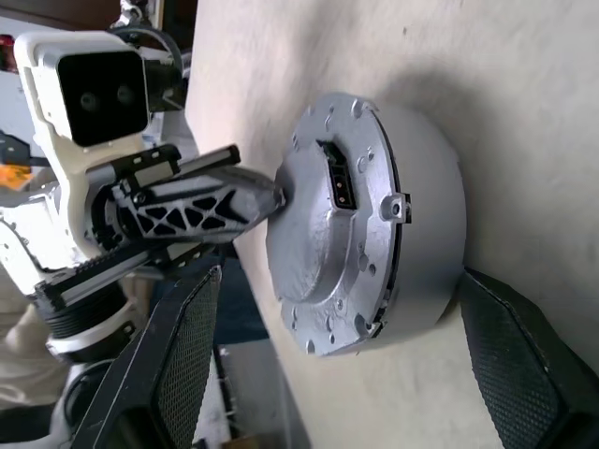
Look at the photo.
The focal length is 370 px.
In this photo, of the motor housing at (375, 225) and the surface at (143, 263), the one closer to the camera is the motor housing at (375, 225).
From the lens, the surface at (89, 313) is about 21.2 centimetres away.
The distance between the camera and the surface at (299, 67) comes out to 21.2 centimetres.
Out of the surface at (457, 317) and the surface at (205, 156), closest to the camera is the surface at (457, 317).
